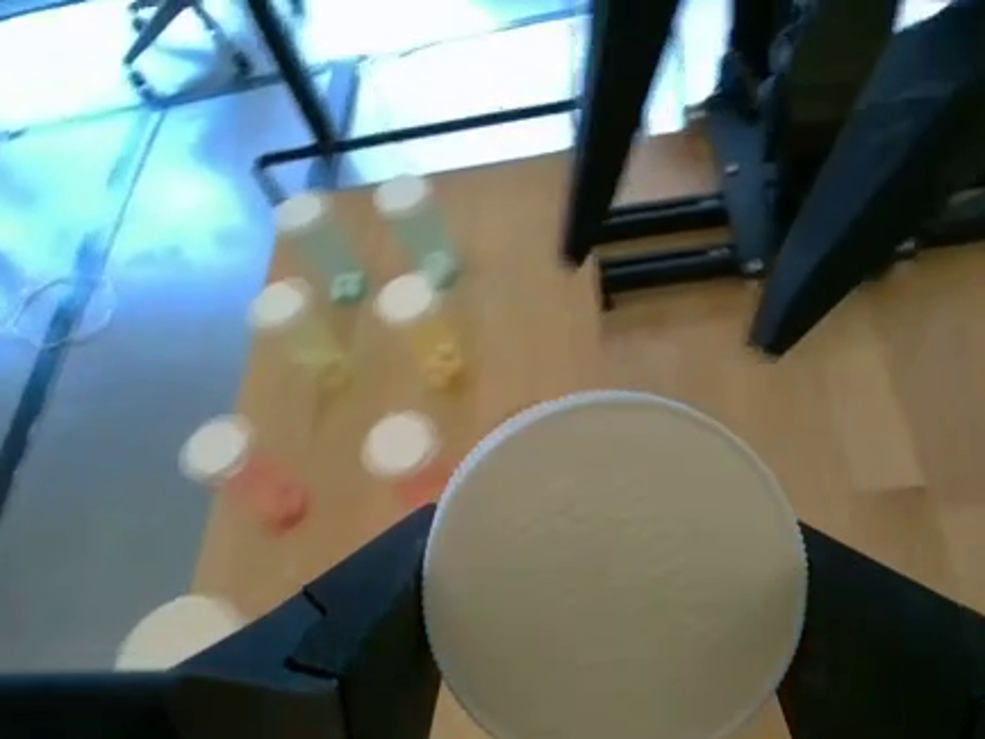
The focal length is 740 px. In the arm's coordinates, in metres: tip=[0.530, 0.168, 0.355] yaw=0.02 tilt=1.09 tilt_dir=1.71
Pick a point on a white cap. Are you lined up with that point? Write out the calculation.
White cap: at (606, 596)
Where the gripper would land if it went straight down: (612, 545)
Offset right in the image: about 0.000 m
Offset up in the image: about -0.012 m
Image right, in the arm's axes = (cos(yaw), sin(yaw)) = (cos(0.02), sin(0.02)) = (1.000, 0.020)
Image up, in the arm's axes = (-sin(yaw), cos(yaw)) = (-0.020, 1.000)
Move = offset right * image right + offset up * image up = 0.000 * (1.000, 0.020) + (-0.012) * (-0.020, 1.000) = (0.000, -0.012) m
Target = tip + move = (0.530, 0.168) + (0.000, -0.012) = (0.530, 0.156) m
Distance to move = sqrt(0.000^2 + (-0.012)^2) = 0.012 m
Lined up (within 0.02 m)? 0.012 < 0.02, so yes
